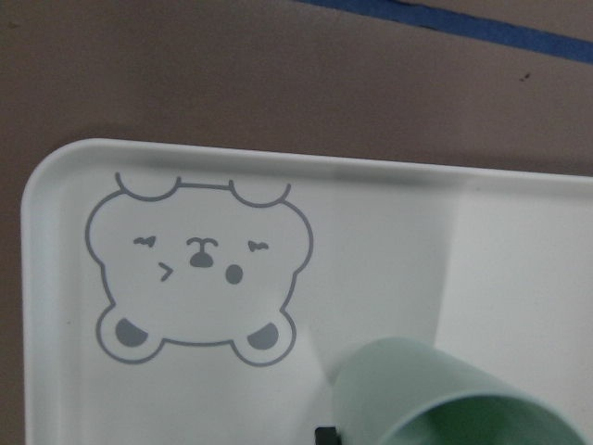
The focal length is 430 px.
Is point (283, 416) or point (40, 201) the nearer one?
point (40, 201)

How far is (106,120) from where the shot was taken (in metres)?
0.19

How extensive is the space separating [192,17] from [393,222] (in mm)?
129

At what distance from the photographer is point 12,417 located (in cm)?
20.1

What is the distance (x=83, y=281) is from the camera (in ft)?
0.63

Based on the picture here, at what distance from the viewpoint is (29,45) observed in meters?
0.18

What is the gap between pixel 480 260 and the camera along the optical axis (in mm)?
213

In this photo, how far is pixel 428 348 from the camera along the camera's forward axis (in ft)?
0.71

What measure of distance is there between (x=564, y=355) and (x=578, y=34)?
6.36 inches

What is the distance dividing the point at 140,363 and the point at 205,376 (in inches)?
1.22

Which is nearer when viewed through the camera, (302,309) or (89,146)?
(89,146)

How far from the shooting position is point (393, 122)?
0.20 m

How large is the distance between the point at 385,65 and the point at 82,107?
136mm

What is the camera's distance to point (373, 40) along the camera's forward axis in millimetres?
194

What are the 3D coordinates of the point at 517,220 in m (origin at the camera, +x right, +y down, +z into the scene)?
(0.108, 0.000, 0.211)

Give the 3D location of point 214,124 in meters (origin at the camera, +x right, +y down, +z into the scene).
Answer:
(-0.037, -0.043, 0.191)

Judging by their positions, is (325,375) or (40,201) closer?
(40,201)

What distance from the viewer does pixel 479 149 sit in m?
0.21

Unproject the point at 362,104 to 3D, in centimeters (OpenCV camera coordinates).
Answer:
(3.0, -5.4, 19.7)

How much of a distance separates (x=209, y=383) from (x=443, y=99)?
0.17 metres

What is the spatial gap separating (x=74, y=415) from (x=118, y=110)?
0.14 meters
